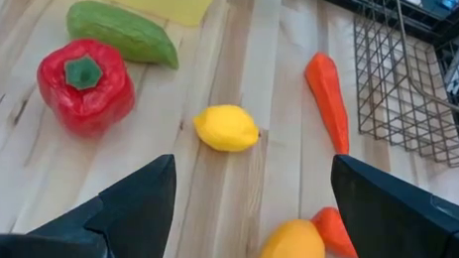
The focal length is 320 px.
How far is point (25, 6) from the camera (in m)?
0.365
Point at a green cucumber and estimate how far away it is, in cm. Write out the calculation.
Location: (97, 21)
Opposite edges: (68, 12), (176, 55)
Size in the image = sqrt((176 - 68)^2 + (55 - 12)^2) = 116 px
Physical size ≈ 12.3 cm
Distance from the camera = focal length * physical size / size in the image = 320 * 12.3 / 116 = 33.9 cm
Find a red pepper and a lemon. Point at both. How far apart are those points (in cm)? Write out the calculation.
Red pepper: at (84, 81), depth ≈ 26.3 cm
Lemon: at (227, 130), depth ≈ 32.4 cm
Difference across the image ≈ 12.5 cm
Depth difference = 32.4 - 26.3 = 6.1 cm
Straight-line distance = sqrt(difference across the image^2 + depth difference^2) = sqrt(12.5^2 + 6.1^2) = 13.9 cm
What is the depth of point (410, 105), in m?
0.502
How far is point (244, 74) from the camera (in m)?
0.422
